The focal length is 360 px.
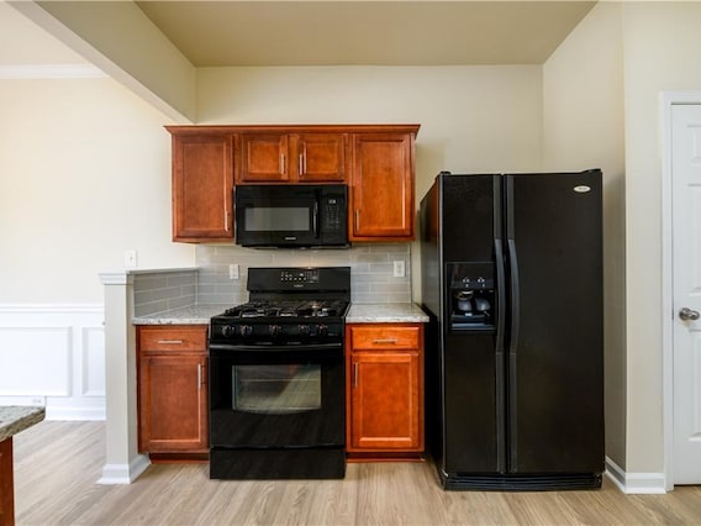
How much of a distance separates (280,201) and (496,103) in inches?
73.7

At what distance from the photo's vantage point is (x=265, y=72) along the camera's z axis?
9.55 feet

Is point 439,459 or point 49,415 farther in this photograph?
point 49,415

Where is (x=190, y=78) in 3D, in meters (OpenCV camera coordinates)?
(-1.23, -1.43, 2.87)

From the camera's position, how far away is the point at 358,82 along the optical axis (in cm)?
286

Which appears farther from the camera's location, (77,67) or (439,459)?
(77,67)

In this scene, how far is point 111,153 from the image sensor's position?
3.01 m

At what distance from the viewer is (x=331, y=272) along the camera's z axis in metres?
2.82

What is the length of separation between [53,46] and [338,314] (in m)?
2.81

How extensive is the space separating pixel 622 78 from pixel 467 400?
1959 millimetres

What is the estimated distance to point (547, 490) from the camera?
6.32ft

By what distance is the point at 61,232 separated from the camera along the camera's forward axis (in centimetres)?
303

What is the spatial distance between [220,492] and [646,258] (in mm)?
2669

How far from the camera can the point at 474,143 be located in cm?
284

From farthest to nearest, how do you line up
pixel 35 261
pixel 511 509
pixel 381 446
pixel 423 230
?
pixel 35 261, pixel 423 230, pixel 381 446, pixel 511 509

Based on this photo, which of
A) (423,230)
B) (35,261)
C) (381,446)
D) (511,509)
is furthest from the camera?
(35,261)

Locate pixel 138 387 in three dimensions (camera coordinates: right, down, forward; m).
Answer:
(-1.26, 0.74, 2.24)

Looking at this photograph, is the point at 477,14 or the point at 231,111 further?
the point at 231,111

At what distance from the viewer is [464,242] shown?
1928mm

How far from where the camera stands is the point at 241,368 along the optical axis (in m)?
2.20

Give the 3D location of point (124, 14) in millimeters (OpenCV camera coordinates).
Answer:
(-1278, -1410, 2127)

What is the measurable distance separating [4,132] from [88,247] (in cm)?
112

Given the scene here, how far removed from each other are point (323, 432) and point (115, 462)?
122 cm
